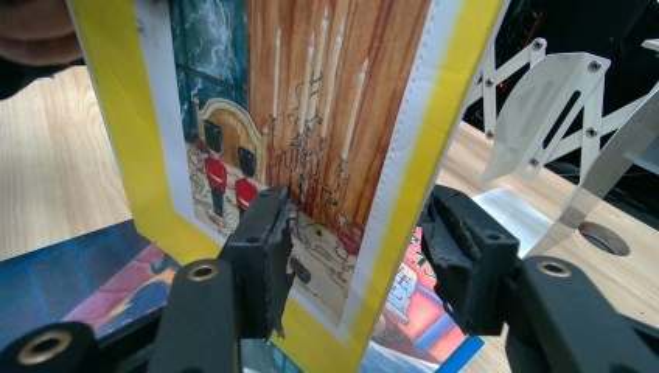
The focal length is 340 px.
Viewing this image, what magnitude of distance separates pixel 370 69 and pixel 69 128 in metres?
0.384

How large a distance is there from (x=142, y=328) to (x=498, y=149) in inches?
13.50

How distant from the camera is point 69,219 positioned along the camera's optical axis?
0.250 metres

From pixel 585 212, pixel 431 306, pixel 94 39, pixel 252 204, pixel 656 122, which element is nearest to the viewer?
pixel 252 204

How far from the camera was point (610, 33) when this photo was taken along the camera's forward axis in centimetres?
133.4

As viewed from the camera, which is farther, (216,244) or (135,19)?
(216,244)

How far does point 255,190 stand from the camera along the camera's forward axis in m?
0.111

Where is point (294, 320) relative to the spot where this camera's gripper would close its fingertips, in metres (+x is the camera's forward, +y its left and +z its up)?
(0.015, 0.022, -0.044)

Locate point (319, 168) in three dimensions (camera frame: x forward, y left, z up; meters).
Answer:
(0.090, 0.003, 0.005)

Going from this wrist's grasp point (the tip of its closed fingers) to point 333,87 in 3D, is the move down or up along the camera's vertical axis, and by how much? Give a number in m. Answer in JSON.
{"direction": "up", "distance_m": 0.032}

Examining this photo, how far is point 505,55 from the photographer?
182.7cm

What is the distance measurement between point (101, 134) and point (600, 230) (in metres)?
0.534

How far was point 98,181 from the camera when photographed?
0.288m

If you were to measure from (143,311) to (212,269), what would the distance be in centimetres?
11.8

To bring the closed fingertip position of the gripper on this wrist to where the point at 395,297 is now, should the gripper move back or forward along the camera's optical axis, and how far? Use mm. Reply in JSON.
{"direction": "forward", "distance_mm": 66}

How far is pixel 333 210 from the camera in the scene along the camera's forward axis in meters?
0.089

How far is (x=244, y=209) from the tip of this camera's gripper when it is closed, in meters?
0.040

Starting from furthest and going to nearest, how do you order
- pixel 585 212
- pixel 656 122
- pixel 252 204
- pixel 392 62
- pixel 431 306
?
pixel 585 212 → pixel 656 122 → pixel 431 306 → pixel 252 204 → pixel 392 62

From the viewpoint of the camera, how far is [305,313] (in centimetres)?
11.9

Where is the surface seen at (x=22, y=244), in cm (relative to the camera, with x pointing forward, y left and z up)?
(22.7, 20.8, -3.9)

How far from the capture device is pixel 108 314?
0.153 meters

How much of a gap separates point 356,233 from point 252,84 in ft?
0.159

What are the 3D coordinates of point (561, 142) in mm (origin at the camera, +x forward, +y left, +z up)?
(341, -237, 45)

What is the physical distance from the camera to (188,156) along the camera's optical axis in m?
0.134

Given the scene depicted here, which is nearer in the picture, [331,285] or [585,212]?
[331,285]

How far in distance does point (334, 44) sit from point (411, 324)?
14.2 cm

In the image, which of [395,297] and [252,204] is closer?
[252,204]
